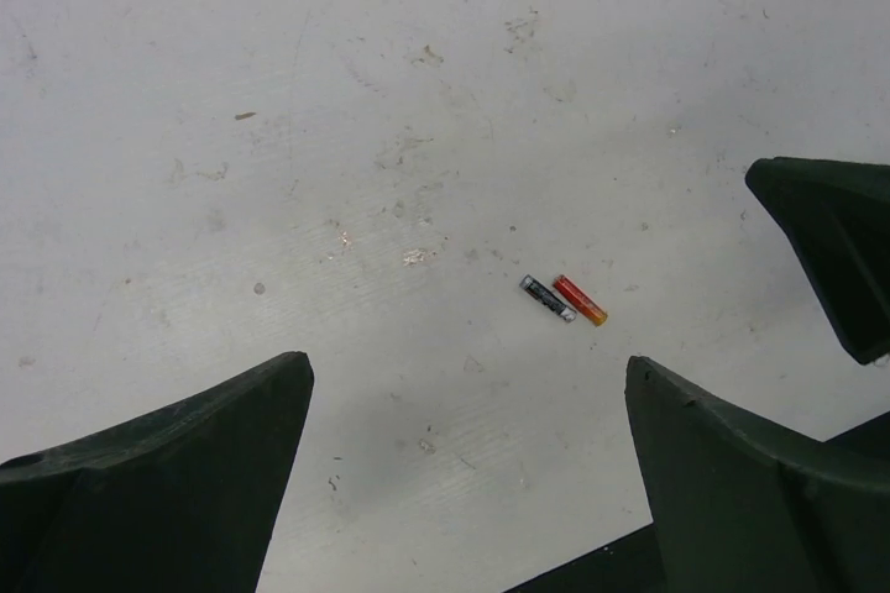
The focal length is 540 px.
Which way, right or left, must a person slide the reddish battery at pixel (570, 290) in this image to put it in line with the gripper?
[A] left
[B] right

[A] left

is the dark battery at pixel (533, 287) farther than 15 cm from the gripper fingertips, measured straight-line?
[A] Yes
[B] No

[A] Yes

